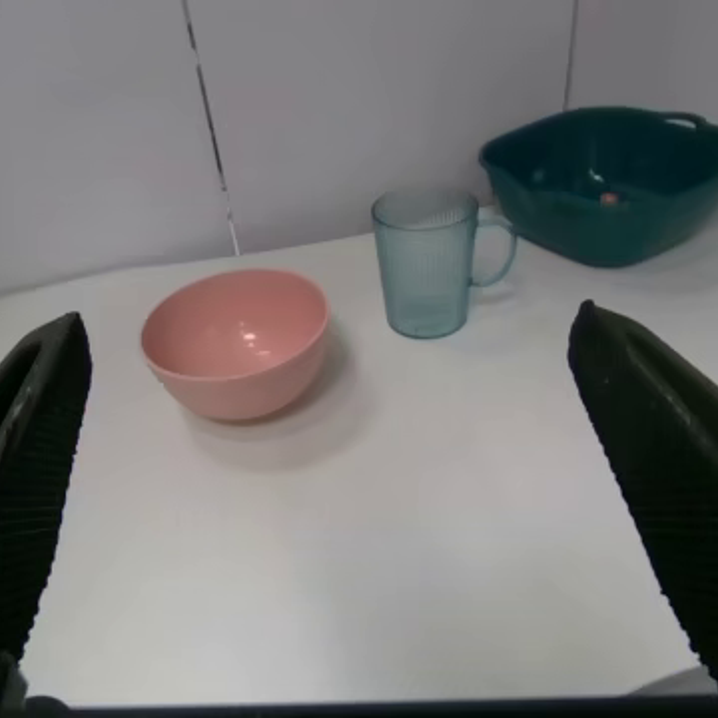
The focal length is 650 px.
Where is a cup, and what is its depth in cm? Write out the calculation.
Pixel: (421, 270)
Edges: (439, 189), (457, 327)
Size in the image = √((457 − 439)² + (327 − 189)²) = 139 px
True size ≈ 11.8 cm
Distance = focal length × true size ÷ size in the image = 650 × 11.8 ÷ 139 = 55.2 cm
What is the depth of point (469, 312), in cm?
58.0
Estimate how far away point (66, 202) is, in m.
0.703
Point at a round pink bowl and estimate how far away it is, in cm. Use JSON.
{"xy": [236, 330], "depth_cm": 55.9}
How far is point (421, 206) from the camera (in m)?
0.551
